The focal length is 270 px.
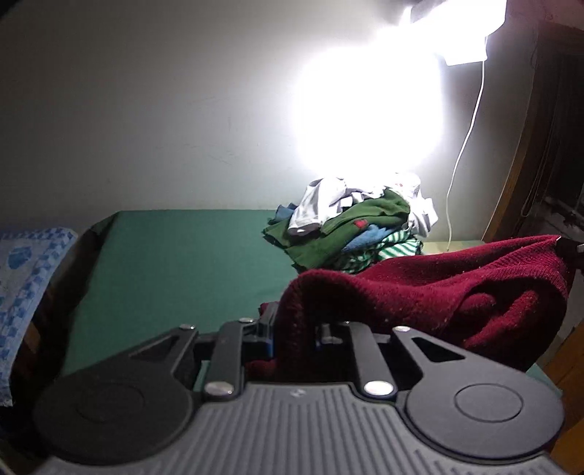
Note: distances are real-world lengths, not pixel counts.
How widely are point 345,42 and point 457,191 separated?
2.574ft

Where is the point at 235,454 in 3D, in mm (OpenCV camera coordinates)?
(-13, 42, 42)

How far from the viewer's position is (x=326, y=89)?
0.63 metres

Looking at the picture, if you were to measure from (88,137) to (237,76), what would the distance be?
0.38 m

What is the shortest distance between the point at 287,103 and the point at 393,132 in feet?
1.16

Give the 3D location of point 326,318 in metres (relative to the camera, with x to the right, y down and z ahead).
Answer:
(0.011, 0.035, 0.124)

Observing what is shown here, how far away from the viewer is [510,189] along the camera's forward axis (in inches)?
49.18

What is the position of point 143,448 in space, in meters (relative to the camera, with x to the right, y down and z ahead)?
(-0.033, 0.042, 0.037)

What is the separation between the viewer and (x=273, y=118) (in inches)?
24.55

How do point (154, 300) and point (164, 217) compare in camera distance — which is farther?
point (164, 217)

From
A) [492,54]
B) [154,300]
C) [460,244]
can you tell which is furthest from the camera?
[460,244]

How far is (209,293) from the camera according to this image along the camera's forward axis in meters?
0.42

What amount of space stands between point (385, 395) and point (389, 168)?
863mm

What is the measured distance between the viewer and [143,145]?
1.745 ft

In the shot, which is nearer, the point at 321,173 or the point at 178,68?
the point at 178,68

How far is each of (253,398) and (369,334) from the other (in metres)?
0.05

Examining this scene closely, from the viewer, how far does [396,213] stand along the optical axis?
59.0cm

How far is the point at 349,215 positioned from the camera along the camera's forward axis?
56.5 centimetres

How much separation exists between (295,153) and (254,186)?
139 mm

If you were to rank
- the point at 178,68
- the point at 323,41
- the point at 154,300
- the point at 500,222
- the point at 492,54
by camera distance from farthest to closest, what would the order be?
the point at 500,222 → the point at 492,54 → the point at 323,41 → the point at 178,68 → the point at 154,300

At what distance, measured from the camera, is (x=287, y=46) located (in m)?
0.53

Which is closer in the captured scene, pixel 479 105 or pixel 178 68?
pixel 178 68

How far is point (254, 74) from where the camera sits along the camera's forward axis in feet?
1.79
